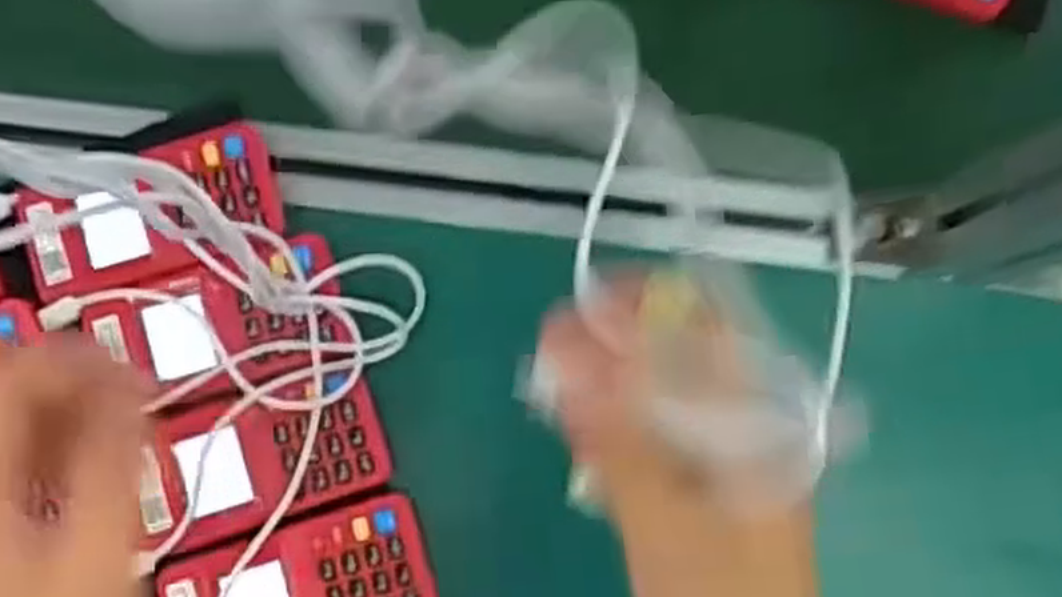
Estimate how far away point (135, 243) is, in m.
0.508
